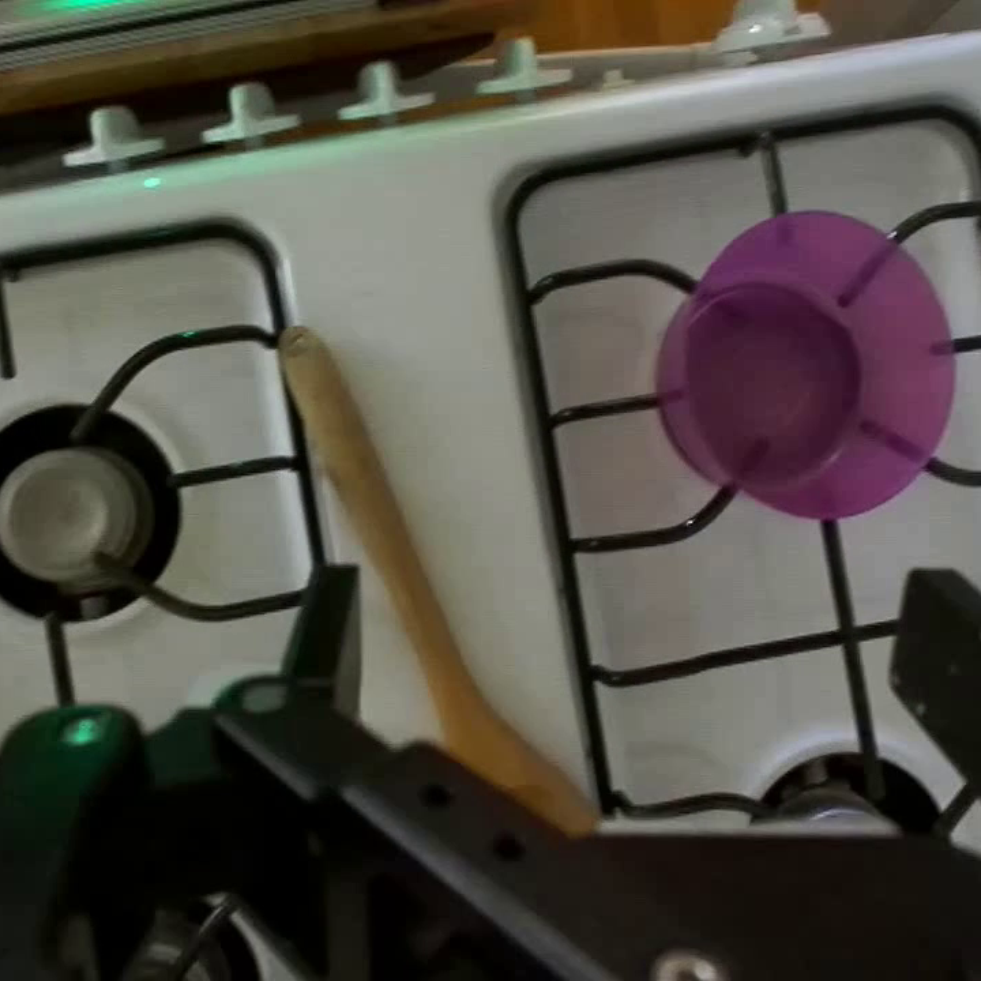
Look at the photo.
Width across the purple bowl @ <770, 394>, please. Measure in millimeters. 119 millimeters, roughly.
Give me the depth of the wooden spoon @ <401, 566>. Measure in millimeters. Its depth is about 436 millimeters.
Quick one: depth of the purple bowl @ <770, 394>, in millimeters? It's about 445 millimeters away.
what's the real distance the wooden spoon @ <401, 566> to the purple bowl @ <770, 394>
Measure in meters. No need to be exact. The distance is about 0.18 meters.
